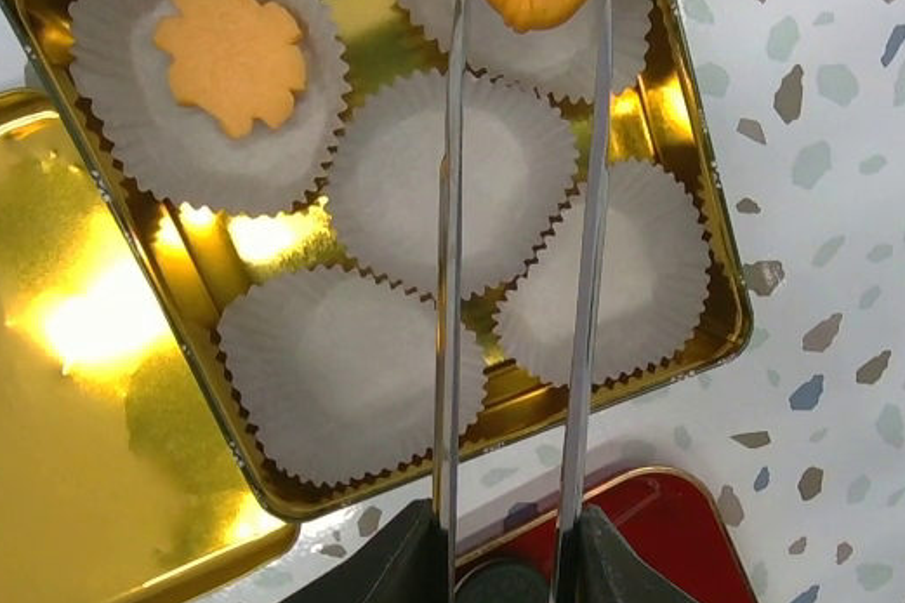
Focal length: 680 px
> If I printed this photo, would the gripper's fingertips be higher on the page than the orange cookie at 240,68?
no
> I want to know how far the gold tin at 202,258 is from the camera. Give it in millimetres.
210
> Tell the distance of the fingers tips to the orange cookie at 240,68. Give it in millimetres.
159
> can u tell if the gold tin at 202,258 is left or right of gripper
left
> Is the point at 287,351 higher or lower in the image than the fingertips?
higher
